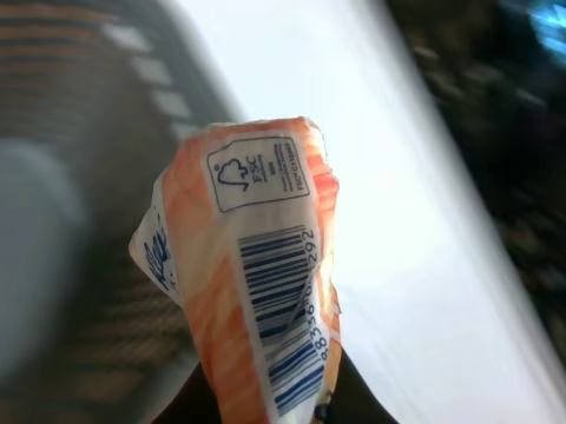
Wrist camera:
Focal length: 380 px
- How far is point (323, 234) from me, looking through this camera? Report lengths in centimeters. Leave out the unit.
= 7.0
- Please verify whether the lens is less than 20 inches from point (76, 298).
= yes
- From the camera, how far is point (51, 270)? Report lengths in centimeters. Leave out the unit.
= 41.6
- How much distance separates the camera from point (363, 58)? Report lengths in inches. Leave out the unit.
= 20.1
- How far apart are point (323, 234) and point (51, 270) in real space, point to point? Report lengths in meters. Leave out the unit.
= 0.441
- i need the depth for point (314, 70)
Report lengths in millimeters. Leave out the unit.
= 516
